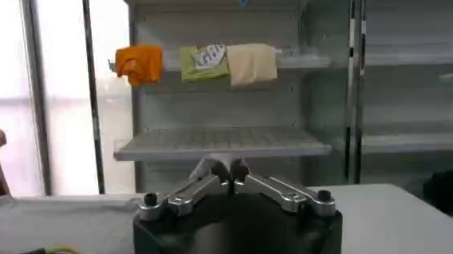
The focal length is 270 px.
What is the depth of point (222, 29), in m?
1.42
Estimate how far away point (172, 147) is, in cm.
112.1
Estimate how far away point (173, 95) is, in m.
1.43
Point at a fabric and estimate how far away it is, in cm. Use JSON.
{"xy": [252, 57], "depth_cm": 104.7}
